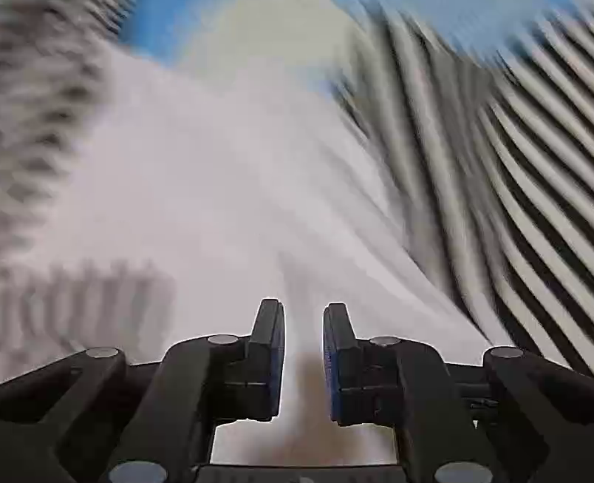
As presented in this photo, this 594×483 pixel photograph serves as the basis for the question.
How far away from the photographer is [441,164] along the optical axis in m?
0.24

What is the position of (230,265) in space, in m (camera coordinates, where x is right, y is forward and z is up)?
(-0.028, 0.238, -0.011)

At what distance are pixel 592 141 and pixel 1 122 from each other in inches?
13.32

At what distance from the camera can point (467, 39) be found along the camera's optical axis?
32.3 cm

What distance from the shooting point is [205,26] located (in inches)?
14.59

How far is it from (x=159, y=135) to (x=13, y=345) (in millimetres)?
135

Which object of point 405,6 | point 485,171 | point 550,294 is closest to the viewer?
point 550,294

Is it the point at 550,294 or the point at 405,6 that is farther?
the point at 405,6

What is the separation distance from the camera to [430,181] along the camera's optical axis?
23.6 centimetres

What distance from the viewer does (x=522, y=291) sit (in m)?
0.21

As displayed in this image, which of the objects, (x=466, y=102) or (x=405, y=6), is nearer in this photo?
(x=466, y=102)

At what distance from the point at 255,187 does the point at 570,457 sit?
0.21m

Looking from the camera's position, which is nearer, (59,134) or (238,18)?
(59,134)

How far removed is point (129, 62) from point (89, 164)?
7.0 centimetres

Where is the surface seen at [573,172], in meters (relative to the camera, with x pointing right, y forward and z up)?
(0.134, 0.242, 0.031)

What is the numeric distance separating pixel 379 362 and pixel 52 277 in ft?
0.66

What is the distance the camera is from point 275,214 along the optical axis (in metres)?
0.25

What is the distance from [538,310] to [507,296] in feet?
0.05

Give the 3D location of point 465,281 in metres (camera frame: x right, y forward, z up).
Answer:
(0.067, 0.212, -0.017)

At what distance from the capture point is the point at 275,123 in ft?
0.91

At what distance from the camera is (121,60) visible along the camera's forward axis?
0.31 metres

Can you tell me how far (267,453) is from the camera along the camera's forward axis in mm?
188

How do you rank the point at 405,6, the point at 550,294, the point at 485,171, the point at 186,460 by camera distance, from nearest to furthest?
1. the point at 186,460
2. the point at 550,294
3. the point at 485,171
4. the point at 405,6
